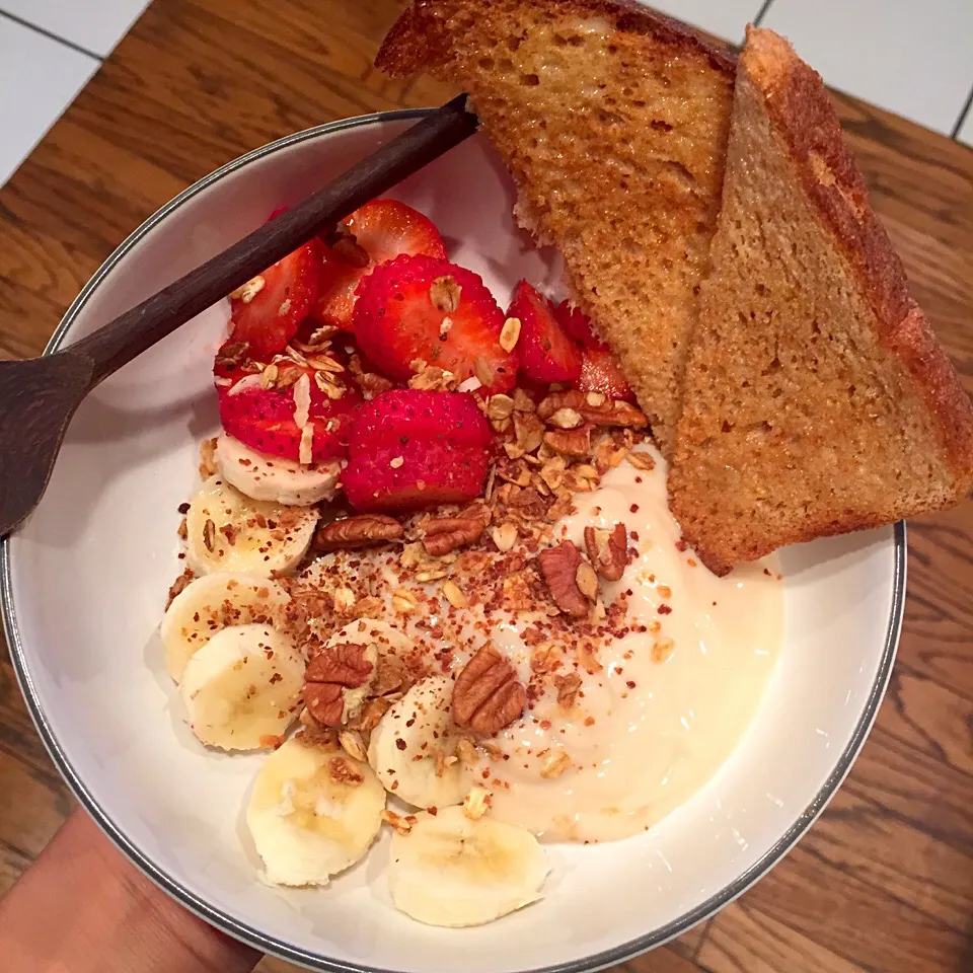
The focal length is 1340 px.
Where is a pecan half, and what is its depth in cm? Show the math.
Pixel: (593, 410)
Edges: (542, 401), (648, 419)
Apparent span = sqrt((648 - 542)^2 + (419 - 401)^2) = 108 px
True span ≈ 2.5 cm
Depth = focal length * true span / apparent span = 1340 * 2.5 / 108 = 31.0 cm
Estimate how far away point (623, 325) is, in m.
0.308
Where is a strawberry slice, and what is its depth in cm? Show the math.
Pixel: (433, 321)
Edges: (358, 289), (516, 360)
Apparent span = sqrt((516 - 358)^2 + (360 - 289)^2) = 173 px
True span ≈ 3.9 cm
Depth = focal length * true span / apparent span = 1340 * 3.9 / 173 = 30.2 cm
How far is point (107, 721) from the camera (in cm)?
28.8
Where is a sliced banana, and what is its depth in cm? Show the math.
Pixel: (463, 869)
Edges: (388, 869), (548, 869)
Apparent span = 548 - 388 = 160 px
True span ≈ 3.4 cm
Depth = focal length * true span / apparent span = 1340 * 3.4 / 160 = 28.5 cm
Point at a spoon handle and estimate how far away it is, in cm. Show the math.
Pixel: (274, 240)
Edges: (88, 359), (471, 113)
Apparent span = sqrt((471 - 88)^2 + (359 - 113)^2) = 455 px
True span ≈ 9.8 cm
Depth = focal length * true span / apparent span = 1340 * 9.8 / 455 = 28.9 cm
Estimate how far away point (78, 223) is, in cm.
36.2
